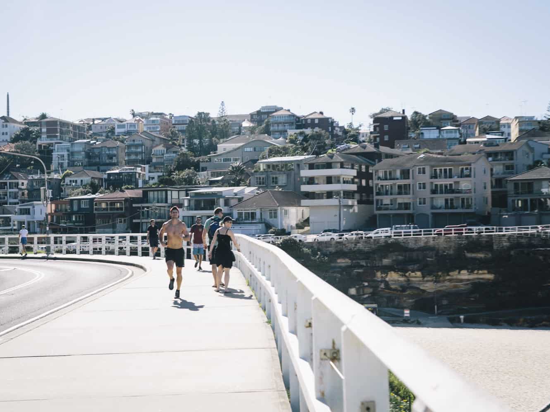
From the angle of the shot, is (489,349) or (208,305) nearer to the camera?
(208,305)

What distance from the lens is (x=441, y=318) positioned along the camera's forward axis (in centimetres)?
5695

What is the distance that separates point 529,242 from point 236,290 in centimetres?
5845

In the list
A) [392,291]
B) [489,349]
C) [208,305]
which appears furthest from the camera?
[392,291]

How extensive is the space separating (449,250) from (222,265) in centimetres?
5681

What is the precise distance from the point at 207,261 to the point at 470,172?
58.6 metres

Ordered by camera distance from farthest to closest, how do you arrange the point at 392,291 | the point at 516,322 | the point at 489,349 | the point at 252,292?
the point at 392,291, the point at 516,322, the point at 489,349, the point at 252,292

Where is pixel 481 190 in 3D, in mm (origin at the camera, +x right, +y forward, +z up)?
(25439, 79899, 1905)

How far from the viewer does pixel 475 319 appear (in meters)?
57.0

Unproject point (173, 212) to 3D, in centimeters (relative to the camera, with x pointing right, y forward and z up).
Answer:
(-226, 1433, -15)

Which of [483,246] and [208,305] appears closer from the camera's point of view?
[208,305]

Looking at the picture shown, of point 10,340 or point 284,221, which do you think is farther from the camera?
point 284,221

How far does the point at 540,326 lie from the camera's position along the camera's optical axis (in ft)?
177

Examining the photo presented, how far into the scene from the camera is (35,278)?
21874 millimetres

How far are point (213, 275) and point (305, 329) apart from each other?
10.3 metres

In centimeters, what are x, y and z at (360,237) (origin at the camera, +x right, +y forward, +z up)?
(936, 7043, -340)

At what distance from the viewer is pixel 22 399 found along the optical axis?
19.7 feet

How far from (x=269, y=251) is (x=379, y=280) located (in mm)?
59596

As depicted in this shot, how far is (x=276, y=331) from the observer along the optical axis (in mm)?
8181

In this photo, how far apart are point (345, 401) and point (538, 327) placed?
55954 mm

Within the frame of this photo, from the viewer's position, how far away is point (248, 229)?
7577cm

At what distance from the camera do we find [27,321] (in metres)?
10.9

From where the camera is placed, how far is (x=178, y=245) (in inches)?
559
